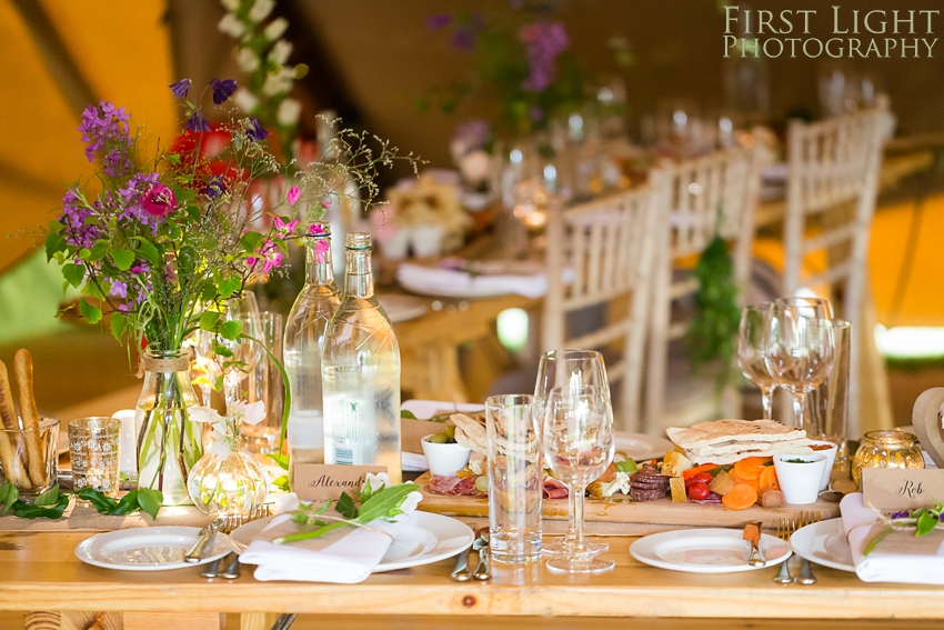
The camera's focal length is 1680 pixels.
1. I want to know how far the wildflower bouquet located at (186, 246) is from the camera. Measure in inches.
72.7
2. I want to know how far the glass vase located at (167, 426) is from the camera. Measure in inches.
75.6
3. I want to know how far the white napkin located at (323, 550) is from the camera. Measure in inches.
66.2
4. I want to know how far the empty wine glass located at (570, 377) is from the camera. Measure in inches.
67.8
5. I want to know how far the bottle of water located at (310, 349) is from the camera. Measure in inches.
78.6
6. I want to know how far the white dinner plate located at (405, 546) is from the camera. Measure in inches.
69.3
